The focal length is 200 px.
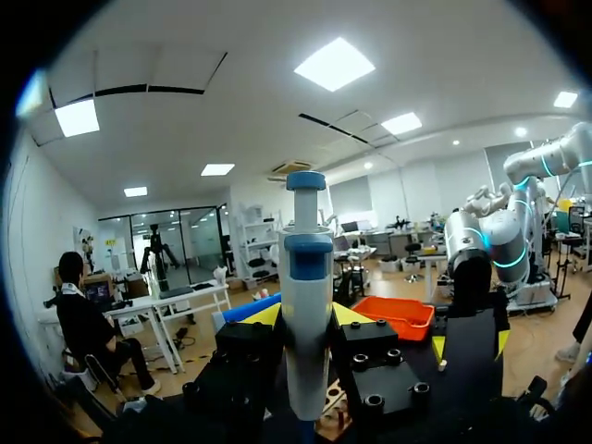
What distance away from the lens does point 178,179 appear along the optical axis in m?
3.519

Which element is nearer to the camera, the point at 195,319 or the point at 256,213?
the point at 195,319

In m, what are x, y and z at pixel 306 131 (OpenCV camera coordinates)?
(0.019, -1.532, 2.739)

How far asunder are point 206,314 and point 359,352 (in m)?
3.501

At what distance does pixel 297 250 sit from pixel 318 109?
8.559 feet

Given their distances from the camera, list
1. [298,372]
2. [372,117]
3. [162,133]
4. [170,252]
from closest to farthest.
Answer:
[298,372] < [162,133] < [372,117] < [170,252]

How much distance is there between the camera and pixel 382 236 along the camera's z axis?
5194 millimetres

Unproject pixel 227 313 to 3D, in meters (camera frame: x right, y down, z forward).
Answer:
(-0.160, 0.167, 0.355)

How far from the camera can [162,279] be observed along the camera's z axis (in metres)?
2.365

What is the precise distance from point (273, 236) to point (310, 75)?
4.364m

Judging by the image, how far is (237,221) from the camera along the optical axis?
4833mm

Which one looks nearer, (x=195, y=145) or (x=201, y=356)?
(x=201, y=356)

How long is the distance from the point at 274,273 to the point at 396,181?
13.344 feet

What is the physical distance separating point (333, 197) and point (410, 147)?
3.457 meters

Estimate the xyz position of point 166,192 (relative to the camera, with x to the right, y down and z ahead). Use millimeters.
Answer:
(-3606, -1008, 4085)

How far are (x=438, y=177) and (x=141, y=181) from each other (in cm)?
684.6

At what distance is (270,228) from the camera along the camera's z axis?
17.686 ft

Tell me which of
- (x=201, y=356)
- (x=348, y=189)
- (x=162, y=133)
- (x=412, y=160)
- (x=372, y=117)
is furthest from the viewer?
(x=348, y=189)

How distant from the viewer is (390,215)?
16.919 ft

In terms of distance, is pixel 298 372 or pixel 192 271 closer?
pixel 298 372

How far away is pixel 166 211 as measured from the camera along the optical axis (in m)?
4.699

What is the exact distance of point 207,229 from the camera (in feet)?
18.153

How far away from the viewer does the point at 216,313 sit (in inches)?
13.42
